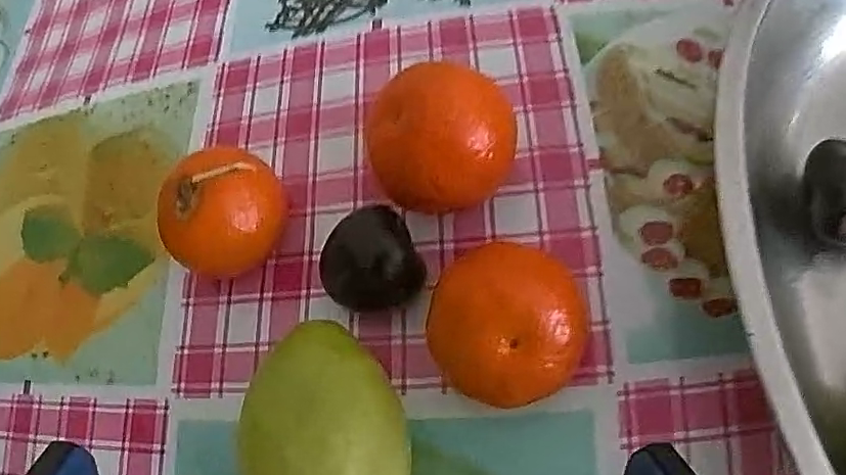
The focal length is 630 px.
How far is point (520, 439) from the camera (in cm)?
14.4
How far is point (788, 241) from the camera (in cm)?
13.5
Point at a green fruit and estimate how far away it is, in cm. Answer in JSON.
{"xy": [321, 440], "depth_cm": 12.5}
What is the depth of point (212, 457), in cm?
16.4
